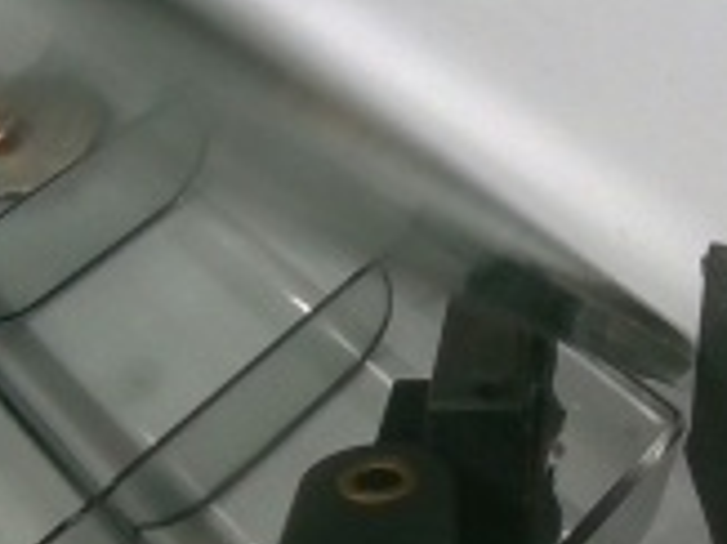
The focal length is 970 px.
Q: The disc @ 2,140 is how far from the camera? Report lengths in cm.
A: Looks like 22.5 centimeters.
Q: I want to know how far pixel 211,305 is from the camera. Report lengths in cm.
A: Roughly 19.8 centimeters from the viewpoint.
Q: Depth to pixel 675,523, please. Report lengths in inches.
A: Maybe 6.2 inches.
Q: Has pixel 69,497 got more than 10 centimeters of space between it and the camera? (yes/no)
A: yes
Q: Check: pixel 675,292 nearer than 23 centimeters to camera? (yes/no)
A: yes
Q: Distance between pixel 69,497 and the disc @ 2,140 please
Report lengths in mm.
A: Just about 86 millimeters.
